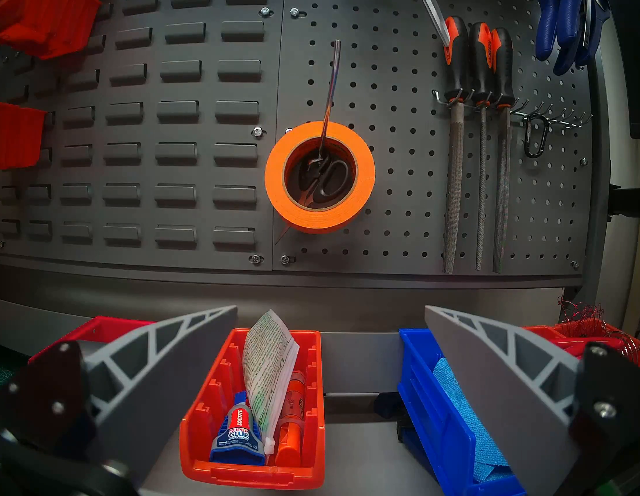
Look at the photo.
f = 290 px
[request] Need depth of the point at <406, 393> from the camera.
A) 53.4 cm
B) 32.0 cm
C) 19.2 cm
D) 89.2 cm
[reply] B)
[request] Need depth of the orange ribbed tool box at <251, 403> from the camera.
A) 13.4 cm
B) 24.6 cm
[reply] B)
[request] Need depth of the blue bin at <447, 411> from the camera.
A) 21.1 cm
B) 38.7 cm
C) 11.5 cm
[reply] A)
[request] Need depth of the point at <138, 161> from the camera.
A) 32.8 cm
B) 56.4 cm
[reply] A)
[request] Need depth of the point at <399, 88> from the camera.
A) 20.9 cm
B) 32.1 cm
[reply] B)
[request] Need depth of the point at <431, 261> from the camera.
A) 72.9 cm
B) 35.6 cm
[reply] B)
